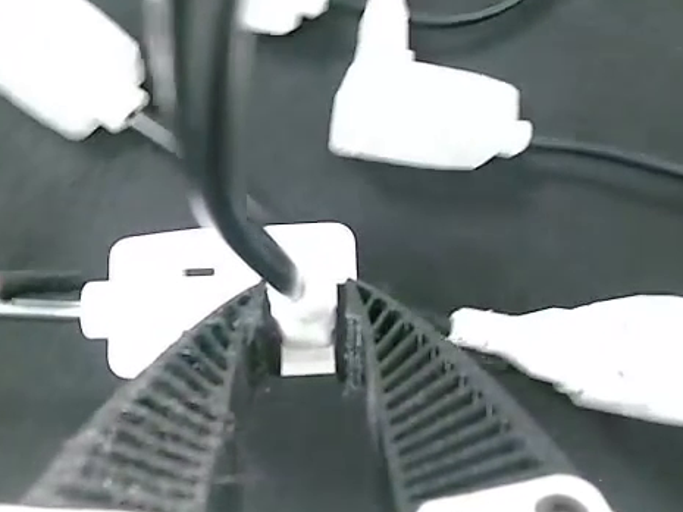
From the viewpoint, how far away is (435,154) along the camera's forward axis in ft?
0.628

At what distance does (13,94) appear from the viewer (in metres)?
0.189

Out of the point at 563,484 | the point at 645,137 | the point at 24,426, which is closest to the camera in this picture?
the point at 563,484

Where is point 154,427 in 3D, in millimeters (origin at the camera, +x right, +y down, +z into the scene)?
(-26, 24, 94)

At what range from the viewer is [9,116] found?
0.192 meters

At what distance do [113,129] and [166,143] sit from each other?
0.014 meters

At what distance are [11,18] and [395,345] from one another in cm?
14.3

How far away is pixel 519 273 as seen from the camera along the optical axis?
194 mm

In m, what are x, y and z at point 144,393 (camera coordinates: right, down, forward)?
(-0.028, 0.020, 0.100)

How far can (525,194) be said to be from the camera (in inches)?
7.85

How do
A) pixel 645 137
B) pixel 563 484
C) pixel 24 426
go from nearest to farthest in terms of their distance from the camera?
1. pixel 563 484
2. pixel 24 426
3. pixel 645 137

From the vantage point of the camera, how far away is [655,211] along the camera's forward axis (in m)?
0.201

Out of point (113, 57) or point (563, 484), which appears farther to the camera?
point (113, 57)

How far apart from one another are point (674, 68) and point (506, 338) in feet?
0.372

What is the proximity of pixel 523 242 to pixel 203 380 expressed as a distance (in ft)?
0.396

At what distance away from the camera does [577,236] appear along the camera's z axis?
0.198 meters

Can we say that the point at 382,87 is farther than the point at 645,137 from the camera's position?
No

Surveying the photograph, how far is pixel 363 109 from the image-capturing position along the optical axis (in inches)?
7.23

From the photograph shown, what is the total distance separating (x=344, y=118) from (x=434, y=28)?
0.164ft

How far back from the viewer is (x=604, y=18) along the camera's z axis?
0.215 metres

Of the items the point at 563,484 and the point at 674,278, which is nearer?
the point at 563,484

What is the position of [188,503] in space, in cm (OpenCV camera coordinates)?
(-1.8, 3.0, 8.3)

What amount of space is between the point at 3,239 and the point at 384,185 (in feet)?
0.345
